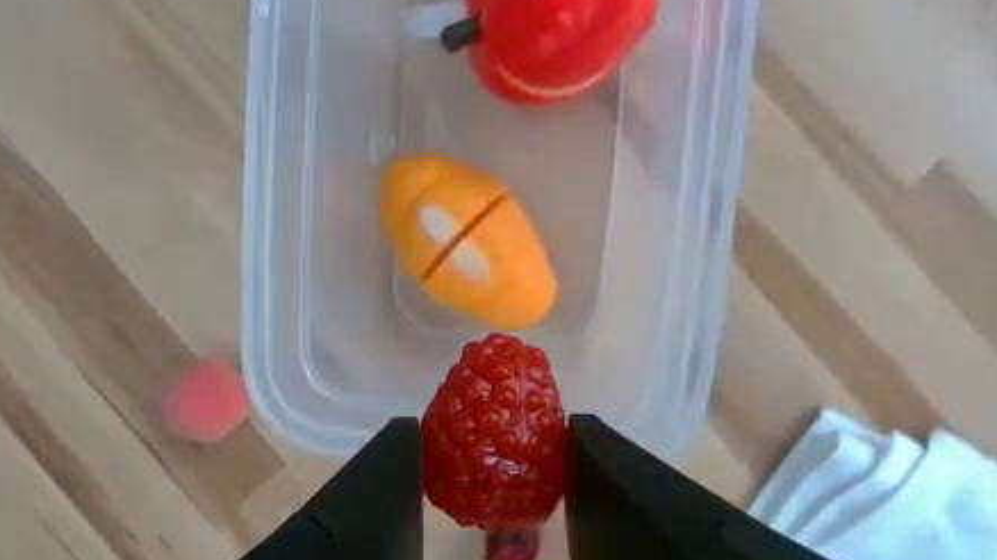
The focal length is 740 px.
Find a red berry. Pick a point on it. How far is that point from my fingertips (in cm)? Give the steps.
Where the fingertips would meet: at (503, 449), depth ≈ 10.9 cm
Red berry: at (495, 424), depth ≈ 9.9 cm
Forward = object depth − fingertip depth = 9.9 − 10.9 = -1.0 cm
Right of the fingertips ≈ -0.2 cm
Down from the fingertips ≈ -0.5 cm
Total distance = √(forward² + right² + down²) = √((-1.0)² + (-0.2)² + (-0.5)²) = 1.1 cm
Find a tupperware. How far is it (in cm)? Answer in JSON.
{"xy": [615, 160], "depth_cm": 26.0}
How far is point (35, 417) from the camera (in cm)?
31.0
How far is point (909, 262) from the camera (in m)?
0.25
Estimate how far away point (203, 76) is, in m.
0.28
